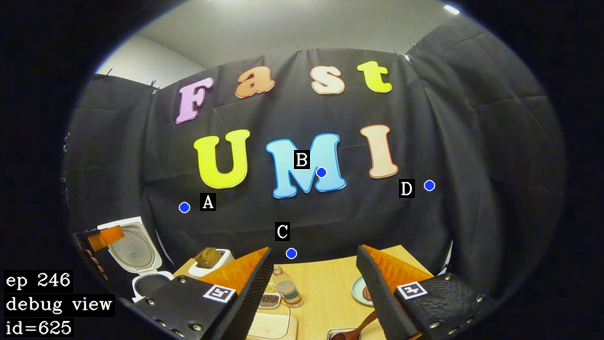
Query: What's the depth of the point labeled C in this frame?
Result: 77.6 cm.
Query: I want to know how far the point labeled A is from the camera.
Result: 79.7 cm.
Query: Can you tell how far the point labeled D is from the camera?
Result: 71.1 cm.
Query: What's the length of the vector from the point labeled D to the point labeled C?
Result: 83.2 cm.
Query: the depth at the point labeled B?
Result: 79.1 cm.
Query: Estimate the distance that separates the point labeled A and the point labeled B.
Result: 80.9 cm.
